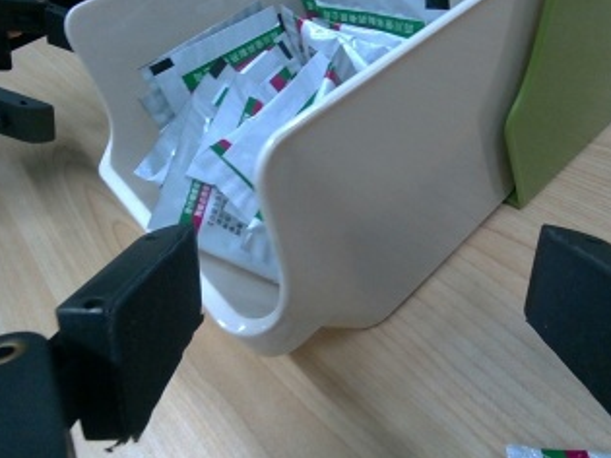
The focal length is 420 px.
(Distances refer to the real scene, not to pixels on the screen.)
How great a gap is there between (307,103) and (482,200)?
0.084 metres

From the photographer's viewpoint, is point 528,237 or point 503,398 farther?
point 528,237

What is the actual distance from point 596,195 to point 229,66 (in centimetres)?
18.3

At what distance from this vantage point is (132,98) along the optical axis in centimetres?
18.7

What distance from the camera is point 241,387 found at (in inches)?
6.68

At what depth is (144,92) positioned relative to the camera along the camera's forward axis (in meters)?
0.189

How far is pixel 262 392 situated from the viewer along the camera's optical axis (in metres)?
0.166

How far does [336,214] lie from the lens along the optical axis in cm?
11.1

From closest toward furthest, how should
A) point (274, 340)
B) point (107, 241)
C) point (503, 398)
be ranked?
1. point (274, 340)
2. point (503, 398)
3. point (107, 241)

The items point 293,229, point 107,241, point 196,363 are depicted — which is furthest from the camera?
point 107,241

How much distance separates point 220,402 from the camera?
0.548 ft

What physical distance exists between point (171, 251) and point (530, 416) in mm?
135

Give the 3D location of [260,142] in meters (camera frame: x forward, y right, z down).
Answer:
(0.153, -0.016, -0.031)

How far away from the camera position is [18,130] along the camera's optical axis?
0.209 m

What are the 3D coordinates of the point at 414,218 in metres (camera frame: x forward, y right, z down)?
(0.143, 0.037, -0.004)

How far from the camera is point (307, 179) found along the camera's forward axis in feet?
0.311

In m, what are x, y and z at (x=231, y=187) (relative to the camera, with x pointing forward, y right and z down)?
(0.152, -0.026, -0.015)

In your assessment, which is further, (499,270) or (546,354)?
(499,270)

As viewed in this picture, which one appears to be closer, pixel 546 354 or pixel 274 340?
pixel 274 340

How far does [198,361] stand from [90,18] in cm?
14.4

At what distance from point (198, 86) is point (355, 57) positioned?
0.220 ft

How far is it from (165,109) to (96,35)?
3.7cm

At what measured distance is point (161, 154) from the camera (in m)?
0.164
